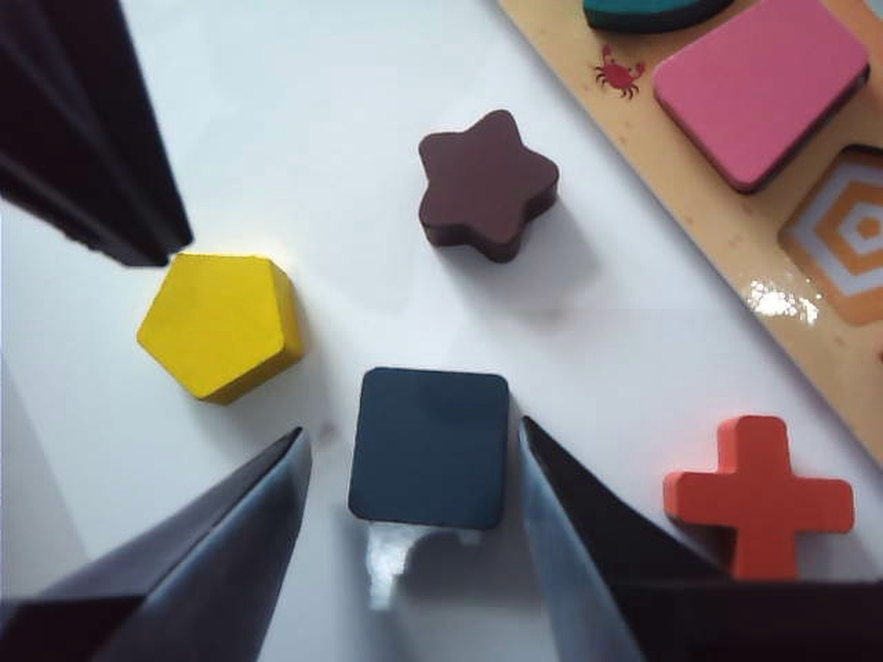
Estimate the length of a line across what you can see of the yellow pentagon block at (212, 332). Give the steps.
Actual size ≈ 3.4 cm
Edges: (173, 375), (276, 266)
Size in the image = √((276 − 173)² + (375 − 266)²) = 150 px
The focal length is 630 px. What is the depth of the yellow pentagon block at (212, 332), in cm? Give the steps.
Depth = focal length × actual size / size in the image = 630 × 3.4 / 150 = 14.3 cm
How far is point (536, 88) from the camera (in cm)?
16.2
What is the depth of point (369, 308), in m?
0.157
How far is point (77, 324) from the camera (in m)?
0.164
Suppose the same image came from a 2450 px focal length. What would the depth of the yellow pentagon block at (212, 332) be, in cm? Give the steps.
Depth = focal length × actual size / size in the image = 2450 × 3.4 / 150 = 55.5 cm
